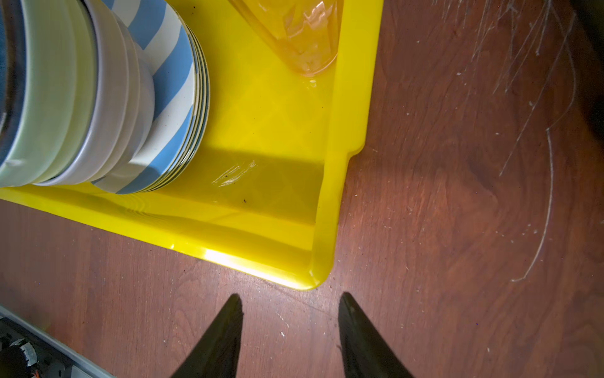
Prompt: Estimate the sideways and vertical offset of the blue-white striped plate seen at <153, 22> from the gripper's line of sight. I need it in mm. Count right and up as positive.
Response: -135, 128

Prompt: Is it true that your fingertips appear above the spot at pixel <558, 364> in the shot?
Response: yes

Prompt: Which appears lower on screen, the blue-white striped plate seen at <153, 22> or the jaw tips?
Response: the jaw tips

